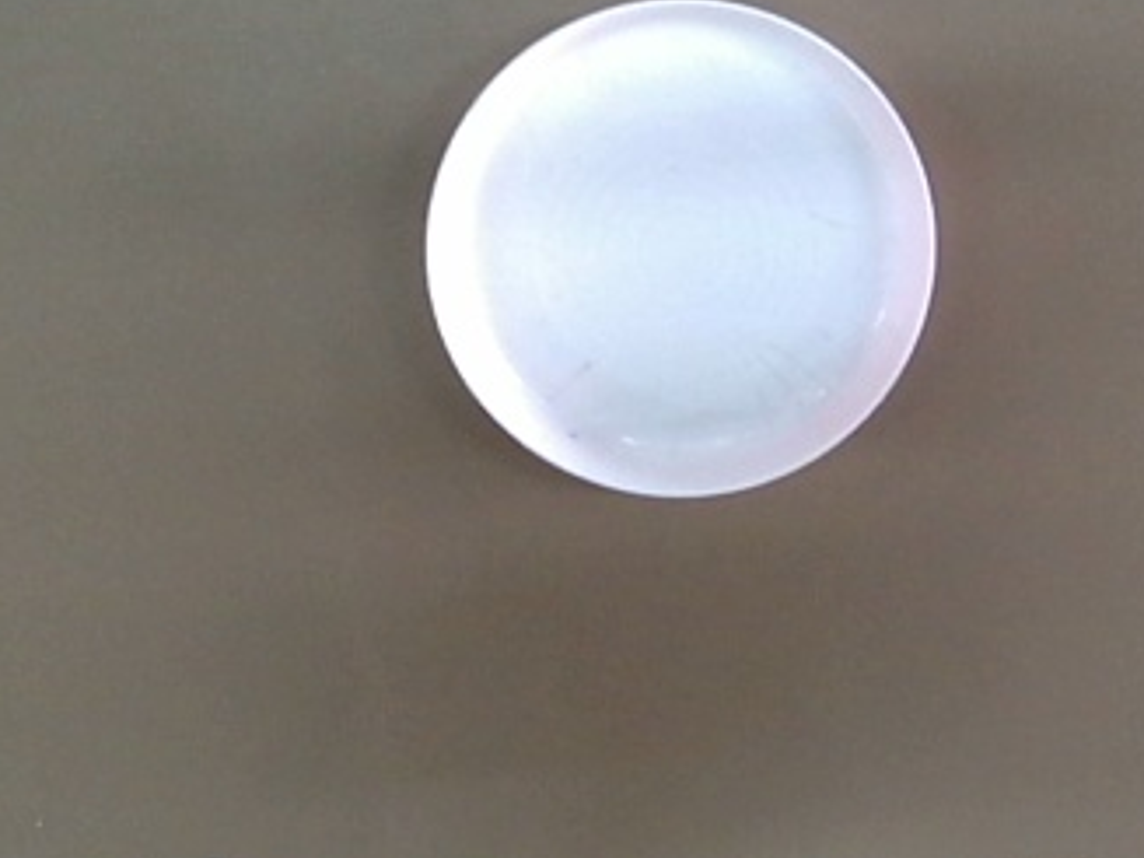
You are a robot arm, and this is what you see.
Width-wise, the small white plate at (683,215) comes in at 0.184m.
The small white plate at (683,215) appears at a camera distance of 0.502m.
